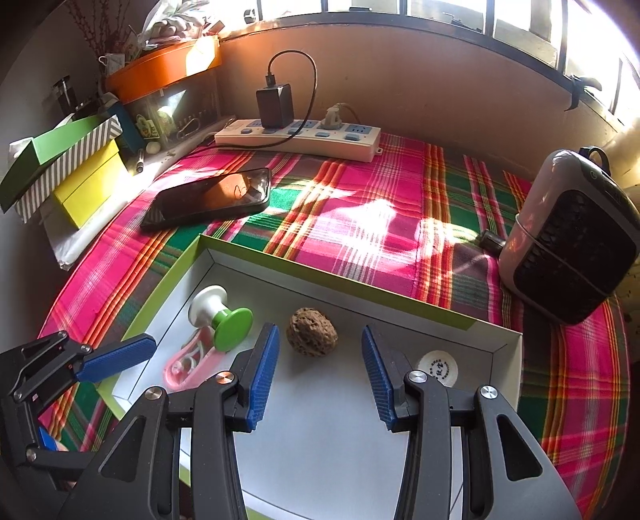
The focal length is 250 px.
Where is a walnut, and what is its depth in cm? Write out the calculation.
Location: (312, 335)
Edge pixels: (289, 325), (337, 340)
Apparent size = sqrt((337 - 289)**2 + (340 - 325)**2) = 50 px
Actual size ~ 2.9 cm
Depth = focal length * actual size / apparent size = 250 * 2.9 / 50 = 14.5 cm
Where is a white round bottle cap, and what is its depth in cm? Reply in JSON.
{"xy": [439, 363], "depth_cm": 12.5}
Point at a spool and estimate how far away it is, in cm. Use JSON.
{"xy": [207, 309], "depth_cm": 14.5}
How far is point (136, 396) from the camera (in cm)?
12.8
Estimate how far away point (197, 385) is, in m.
0.133
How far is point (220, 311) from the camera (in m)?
0.145
